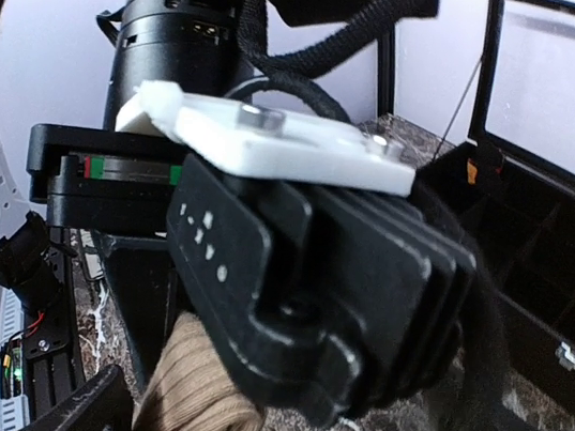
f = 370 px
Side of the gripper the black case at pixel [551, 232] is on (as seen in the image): right
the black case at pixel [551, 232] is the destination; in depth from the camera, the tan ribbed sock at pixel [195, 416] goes farther
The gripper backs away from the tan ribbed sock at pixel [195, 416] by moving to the right.
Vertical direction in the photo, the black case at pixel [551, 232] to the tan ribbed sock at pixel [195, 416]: down.
